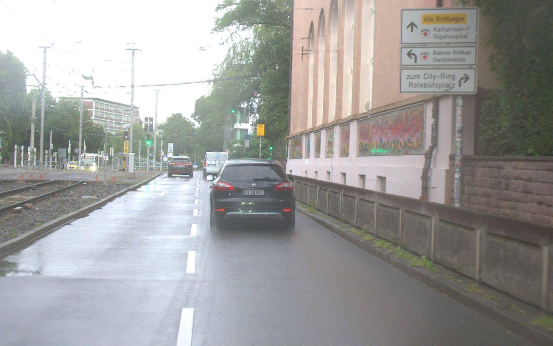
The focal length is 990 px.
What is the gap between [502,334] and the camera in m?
8.57

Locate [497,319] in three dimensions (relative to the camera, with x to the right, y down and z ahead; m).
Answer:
(2.12, 1.41, 9.37)

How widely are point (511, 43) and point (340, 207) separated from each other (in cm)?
664

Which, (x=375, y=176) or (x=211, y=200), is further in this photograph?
(x=375, y=176)

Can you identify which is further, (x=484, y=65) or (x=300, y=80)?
(x=300, y=80)

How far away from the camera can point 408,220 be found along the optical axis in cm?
1528

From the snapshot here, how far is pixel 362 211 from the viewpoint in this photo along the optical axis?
775 inches

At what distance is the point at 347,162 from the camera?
123 feet

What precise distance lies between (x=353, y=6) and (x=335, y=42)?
4673 millimetres

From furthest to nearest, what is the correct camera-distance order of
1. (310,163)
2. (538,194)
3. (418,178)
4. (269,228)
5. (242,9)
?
(242,9)
(310,163)
(418,178)
(269,228)
(538,194)

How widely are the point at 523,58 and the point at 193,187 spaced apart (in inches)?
2195

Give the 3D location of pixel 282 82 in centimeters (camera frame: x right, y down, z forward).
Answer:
(52, -557, 6389)

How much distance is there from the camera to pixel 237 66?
254 feet

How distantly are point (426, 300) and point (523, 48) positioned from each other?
734 centimetres

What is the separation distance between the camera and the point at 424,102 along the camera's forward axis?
23544 millimetres

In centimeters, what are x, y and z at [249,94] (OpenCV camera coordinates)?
(-182, -548, 7244)

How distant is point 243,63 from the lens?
7759 centimetres

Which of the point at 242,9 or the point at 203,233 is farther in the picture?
the point at 242,9

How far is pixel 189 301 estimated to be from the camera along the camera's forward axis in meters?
10.3

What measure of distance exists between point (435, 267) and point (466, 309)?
2590mm

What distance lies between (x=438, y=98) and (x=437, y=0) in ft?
8.04

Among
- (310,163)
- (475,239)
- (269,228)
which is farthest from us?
(310,163)

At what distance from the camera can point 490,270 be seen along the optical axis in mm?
10812
